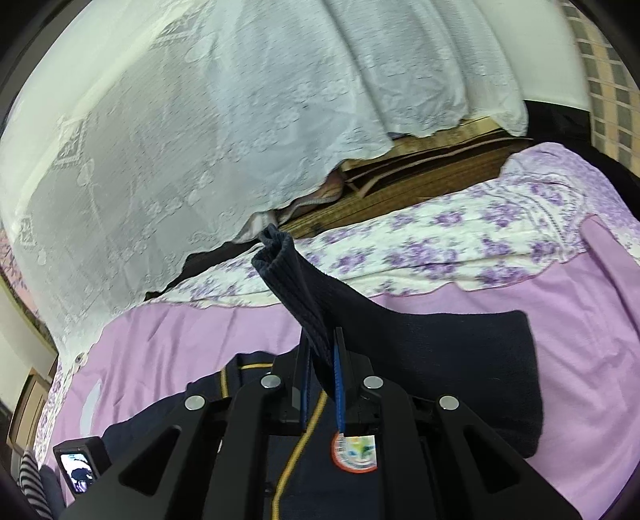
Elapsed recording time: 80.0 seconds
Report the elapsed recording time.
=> 80.0 seconds
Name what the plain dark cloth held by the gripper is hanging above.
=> A bed with lilac bedding
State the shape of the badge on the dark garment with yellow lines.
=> Round
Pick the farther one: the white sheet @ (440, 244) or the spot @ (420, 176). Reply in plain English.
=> The spot @ (420, 176) is the farther one.
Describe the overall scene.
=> A black two-jawed gripper holds a piece of dark fabric above a bed with lilac and purple floral bedding. A dark garment with yellow lines and a badge lies below the gripper, and a small device with a lit screen is at the lower left. Sheer white fabric with embroidered patterns covers much of the upper part of the view.
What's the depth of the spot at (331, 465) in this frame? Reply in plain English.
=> I'd say 0.167 m.
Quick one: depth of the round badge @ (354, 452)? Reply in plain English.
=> The depth is 0.170 m.
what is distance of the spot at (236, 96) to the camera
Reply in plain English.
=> I'd estimate 0.377 m.
